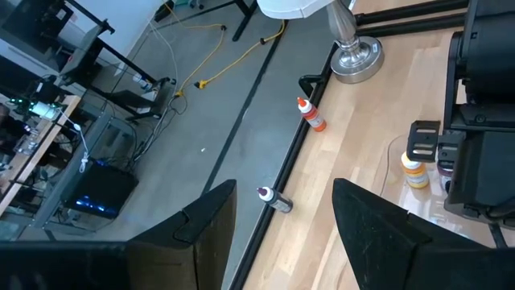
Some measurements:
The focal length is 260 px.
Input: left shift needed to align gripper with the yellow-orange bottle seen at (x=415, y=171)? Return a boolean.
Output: false
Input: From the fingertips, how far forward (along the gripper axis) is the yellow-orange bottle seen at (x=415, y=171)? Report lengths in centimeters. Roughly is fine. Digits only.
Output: 29
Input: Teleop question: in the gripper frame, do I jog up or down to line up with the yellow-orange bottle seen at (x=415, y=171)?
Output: down
